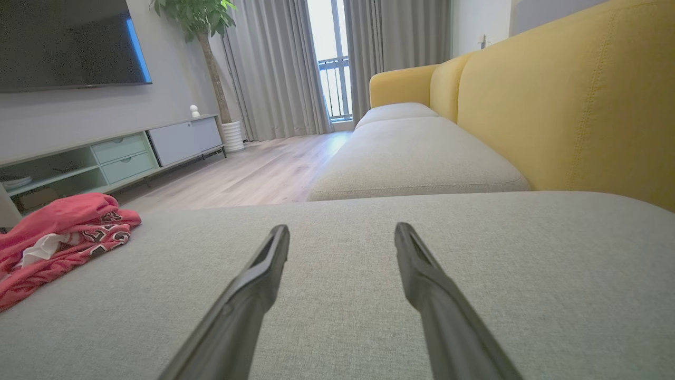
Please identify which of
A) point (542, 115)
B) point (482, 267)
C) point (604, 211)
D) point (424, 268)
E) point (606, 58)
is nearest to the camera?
point (424, 268)

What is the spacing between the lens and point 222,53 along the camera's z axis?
3522 millimetres

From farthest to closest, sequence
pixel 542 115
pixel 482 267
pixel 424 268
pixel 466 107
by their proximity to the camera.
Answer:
pixel 466 107, pixel 542 115, pixel 482 267, pixel 424 268

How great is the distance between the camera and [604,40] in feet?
1.390

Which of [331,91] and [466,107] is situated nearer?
[466,107]

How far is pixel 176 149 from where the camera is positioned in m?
2.369

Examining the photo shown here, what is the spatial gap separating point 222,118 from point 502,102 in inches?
128.10

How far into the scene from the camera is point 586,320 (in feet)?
0.647

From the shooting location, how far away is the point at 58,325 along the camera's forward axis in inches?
10.81

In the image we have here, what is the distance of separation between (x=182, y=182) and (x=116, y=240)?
2189 mm

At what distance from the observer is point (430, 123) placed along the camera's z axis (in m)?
1.228

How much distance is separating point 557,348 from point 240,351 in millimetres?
228

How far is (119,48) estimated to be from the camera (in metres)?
2.138

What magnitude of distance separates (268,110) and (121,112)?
1.922 m

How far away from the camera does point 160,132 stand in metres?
2.205

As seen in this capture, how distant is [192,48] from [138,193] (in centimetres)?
200.8

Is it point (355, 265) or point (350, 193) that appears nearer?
point (355, 265)

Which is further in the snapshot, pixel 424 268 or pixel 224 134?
pixel 224 134

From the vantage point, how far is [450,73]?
161.3cm

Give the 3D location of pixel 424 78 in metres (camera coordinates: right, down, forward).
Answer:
(0.839, -1.270, 2.478)

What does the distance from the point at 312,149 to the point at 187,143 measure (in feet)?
4.048

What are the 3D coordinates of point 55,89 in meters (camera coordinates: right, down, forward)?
(-2.051, -0.881, 1.771)

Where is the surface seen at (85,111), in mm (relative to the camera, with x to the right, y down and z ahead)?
(-2000, -790, 1977)
